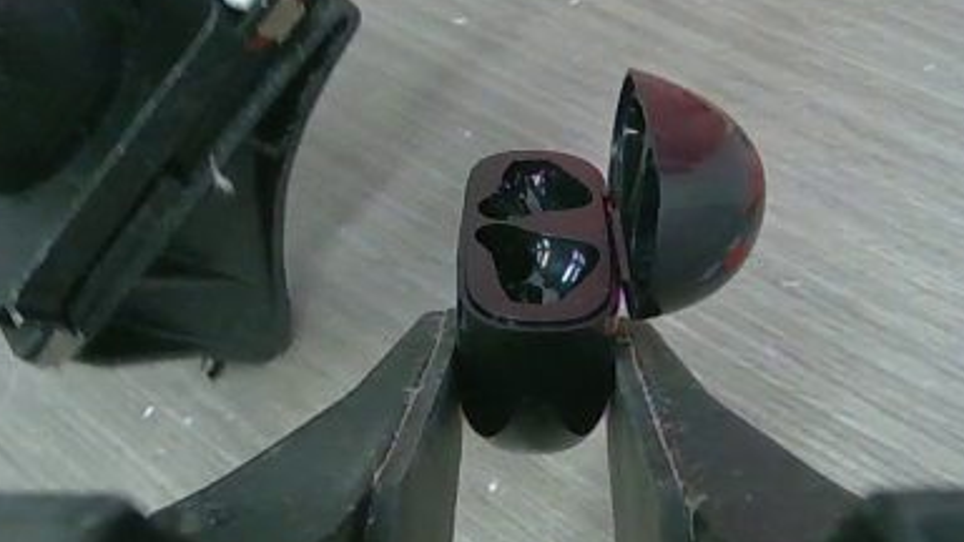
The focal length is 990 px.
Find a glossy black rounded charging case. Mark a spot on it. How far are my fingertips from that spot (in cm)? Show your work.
Where the fingertips would meet: at (534, 337), depth ≈ 14.9 cm
Glossy black rounded charging case: at (571, 252), depth ≈ 12.7 cm
Forward = object depth − fingertip depth = 12.7 − 14.9 = -2.2 cm
Right of the fingertips ≈ 0.5 cm
Down from the fingertips ≈ -1.4 cm
Total distance = √(forward² + right² + down²) = √((-2.2)² + 0.5² + (-1.4)²) = 2.7 cm
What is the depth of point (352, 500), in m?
0.080
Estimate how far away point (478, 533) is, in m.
0.254
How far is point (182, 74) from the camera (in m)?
0.182
